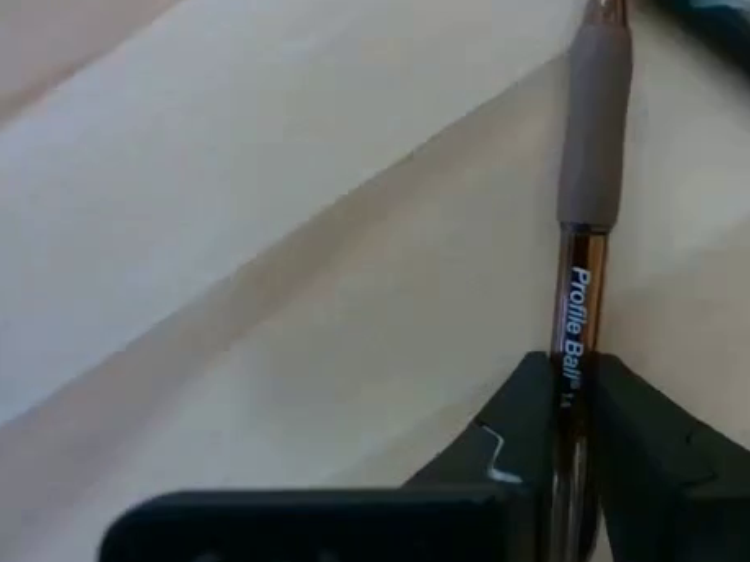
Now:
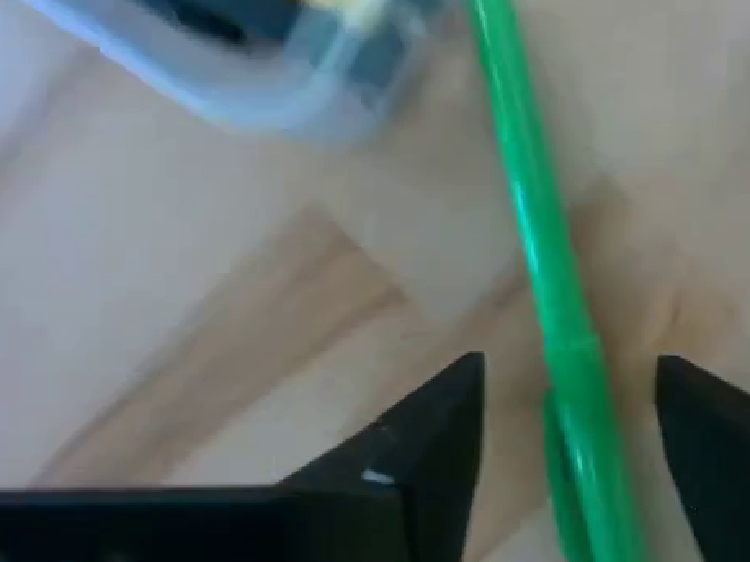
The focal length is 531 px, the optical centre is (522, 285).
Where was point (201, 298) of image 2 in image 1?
out of view
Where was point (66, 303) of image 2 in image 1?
out of view
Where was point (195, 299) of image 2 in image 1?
out of view
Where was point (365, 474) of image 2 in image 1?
on the gripper
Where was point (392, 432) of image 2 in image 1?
on the gripper
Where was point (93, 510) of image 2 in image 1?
on the gripper
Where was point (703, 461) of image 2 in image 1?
on the gripper
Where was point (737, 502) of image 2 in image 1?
on the gripper
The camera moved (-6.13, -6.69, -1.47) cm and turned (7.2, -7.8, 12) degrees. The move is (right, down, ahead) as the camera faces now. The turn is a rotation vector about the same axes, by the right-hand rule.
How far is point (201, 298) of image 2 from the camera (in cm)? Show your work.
Same point in image 1: out of view, so can't triangulate
Estimated depth ≈ 12.0 cm
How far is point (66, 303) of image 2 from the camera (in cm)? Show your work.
Same point in image 1: out of view, so can't triangulate
Estimated depth ≈ 12.2 cm
